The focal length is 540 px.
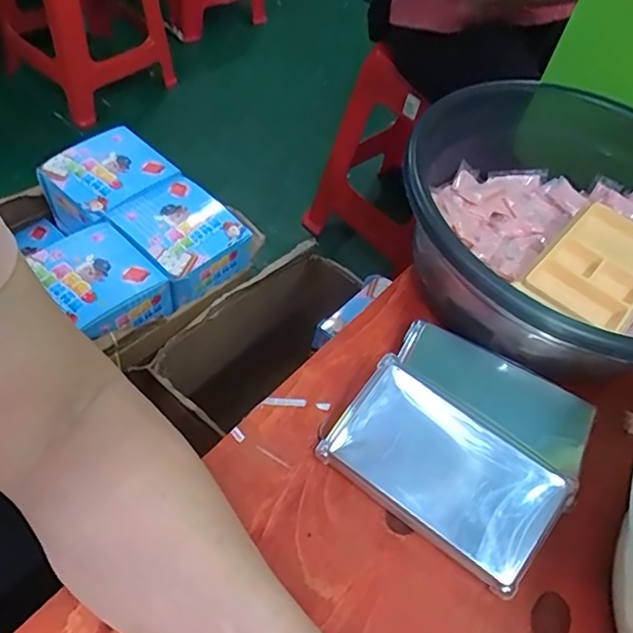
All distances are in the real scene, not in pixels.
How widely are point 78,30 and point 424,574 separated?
1525 millimetres

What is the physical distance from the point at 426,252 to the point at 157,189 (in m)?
0.56

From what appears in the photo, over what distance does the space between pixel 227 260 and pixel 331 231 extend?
707 millimetres

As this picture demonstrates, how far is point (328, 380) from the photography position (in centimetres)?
38.2

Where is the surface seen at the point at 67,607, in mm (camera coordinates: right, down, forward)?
(-131, 154, 272)

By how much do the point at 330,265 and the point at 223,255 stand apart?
187 millimetres

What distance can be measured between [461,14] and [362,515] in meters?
0.82

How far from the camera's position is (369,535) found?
0.32m

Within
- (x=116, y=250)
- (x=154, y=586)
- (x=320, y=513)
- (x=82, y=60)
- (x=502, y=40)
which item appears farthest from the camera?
(x=82, y=60)

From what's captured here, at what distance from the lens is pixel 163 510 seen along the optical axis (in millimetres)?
248

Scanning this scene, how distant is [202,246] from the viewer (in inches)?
31.01

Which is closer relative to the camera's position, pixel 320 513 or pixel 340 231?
pixel 320 513

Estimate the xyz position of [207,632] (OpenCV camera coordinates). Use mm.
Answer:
(-47, 137, 224)

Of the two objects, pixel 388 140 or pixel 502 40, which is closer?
pixel 502 40

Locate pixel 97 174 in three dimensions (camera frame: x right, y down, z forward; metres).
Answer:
(-0.337, -0.217, 0.831)

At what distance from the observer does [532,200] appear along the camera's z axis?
50.4cm

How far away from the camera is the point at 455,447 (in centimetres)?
32.8

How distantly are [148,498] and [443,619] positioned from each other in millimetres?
181

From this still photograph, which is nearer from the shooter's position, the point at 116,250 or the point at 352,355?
the point at 352,355

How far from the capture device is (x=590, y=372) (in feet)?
1.24

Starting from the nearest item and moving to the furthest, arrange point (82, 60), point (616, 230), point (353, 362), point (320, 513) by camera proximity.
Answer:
point (320, 513) → point (353, 362) → point (616, 230) → point (82, 60)

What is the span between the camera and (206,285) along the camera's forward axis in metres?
0.81

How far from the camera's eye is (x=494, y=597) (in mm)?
307
